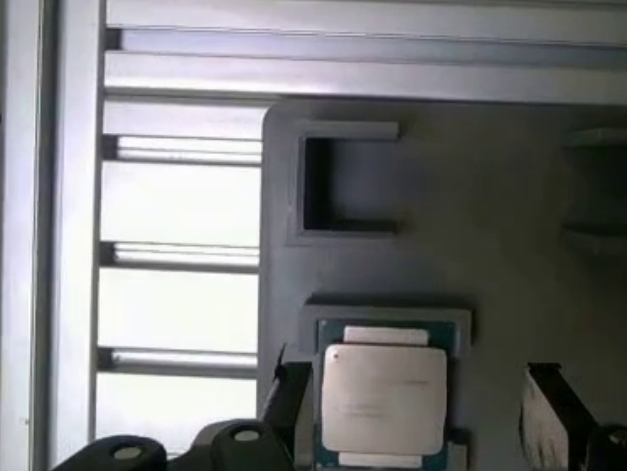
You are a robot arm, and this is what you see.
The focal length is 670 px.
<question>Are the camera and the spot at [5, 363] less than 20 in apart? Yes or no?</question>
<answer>yes</answer>
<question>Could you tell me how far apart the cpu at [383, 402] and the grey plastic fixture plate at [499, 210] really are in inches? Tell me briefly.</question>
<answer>Just about 3.1 in.</answer>
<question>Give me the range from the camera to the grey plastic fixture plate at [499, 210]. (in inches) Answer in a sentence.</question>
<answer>The grey plastic fixture plate at [499, 210] sits about 9.2 in away.</answer>
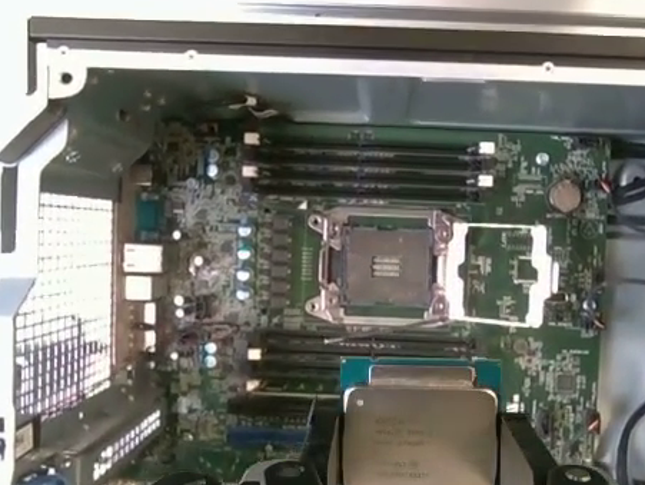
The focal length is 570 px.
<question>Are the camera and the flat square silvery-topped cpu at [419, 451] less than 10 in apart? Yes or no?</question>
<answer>yes</answer>
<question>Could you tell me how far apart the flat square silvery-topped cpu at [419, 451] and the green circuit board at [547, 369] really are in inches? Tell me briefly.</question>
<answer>Just about 9.5 in.</answer>
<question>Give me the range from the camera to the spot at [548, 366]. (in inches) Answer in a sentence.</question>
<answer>The spot at [548, 366] sits about 14.2 in away.</answer>
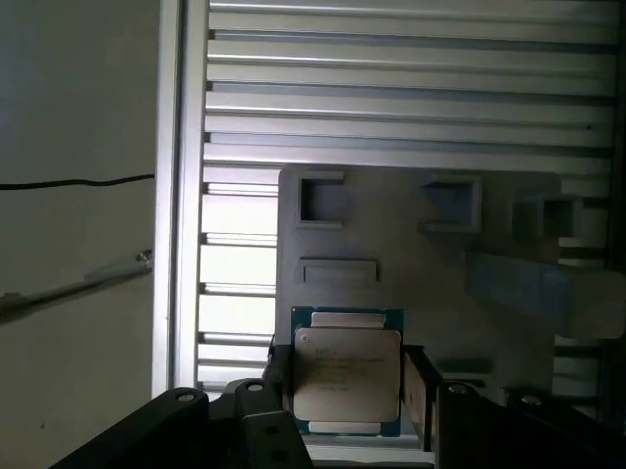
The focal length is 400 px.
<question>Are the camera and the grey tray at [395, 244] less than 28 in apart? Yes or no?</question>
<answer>yes</answer>
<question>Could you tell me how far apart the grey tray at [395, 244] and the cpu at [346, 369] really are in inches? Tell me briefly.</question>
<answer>Just about 6.4 in.</answer>
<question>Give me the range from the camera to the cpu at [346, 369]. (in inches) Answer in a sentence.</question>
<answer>The cpu at [346, 369] sits about 6.1 in away.</answer>
